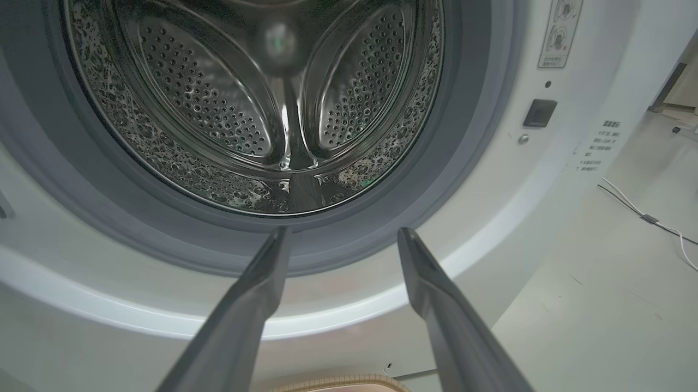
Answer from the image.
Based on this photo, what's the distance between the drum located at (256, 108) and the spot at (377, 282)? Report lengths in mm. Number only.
404
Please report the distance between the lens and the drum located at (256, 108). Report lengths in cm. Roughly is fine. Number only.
50
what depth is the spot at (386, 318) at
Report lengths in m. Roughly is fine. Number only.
0.30
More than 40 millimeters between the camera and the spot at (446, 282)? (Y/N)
Y
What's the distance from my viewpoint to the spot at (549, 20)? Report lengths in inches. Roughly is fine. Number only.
6
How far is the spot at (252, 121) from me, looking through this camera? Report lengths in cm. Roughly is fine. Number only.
52
